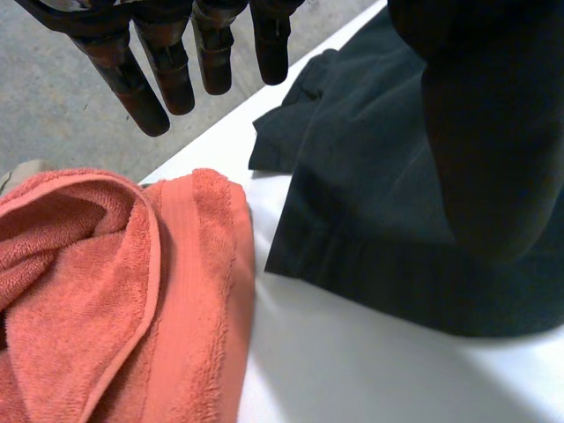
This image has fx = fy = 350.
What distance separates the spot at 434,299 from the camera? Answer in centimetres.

I'd estimate 16.2 cm.

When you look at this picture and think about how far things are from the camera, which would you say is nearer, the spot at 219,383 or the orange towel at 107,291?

Going with the spot at 219,383.

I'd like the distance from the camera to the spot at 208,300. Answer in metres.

About 0.224 m.

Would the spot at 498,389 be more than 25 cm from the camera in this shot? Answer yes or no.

no

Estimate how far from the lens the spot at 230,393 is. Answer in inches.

Estimated at 7.0 in.

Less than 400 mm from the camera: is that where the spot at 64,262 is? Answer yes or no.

yes

